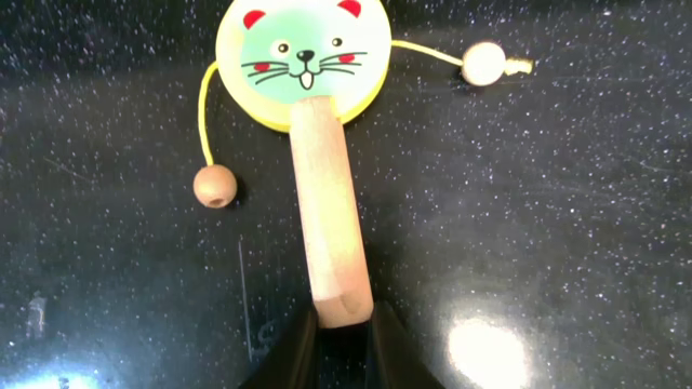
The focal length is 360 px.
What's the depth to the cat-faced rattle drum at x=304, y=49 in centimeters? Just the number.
9.3
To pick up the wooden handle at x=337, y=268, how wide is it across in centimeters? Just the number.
1.5
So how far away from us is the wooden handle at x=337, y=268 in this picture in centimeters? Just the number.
8.9
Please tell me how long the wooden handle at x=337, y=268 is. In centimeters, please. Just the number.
5.8
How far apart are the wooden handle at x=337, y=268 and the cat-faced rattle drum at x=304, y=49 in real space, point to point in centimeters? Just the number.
5.8
